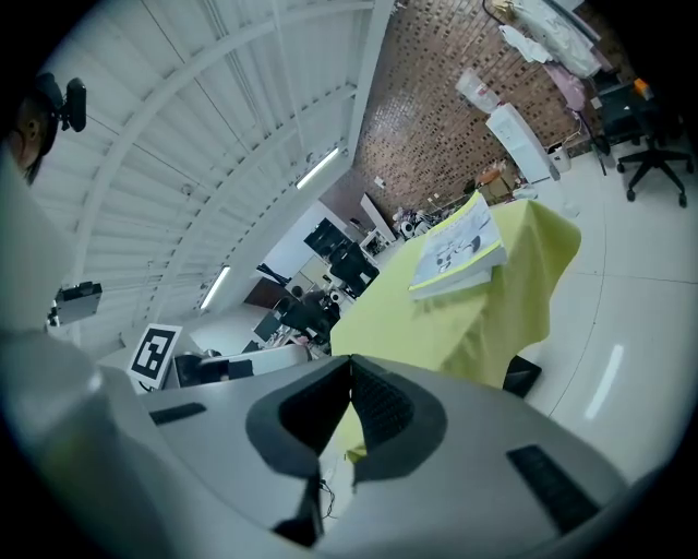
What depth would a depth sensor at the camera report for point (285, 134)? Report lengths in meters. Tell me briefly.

Depth: 1.9 m.

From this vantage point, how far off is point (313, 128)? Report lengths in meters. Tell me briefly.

Point (313, 128) sits about 2.4 m away.

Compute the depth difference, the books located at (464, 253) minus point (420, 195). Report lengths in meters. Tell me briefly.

That's about -2.9 m.

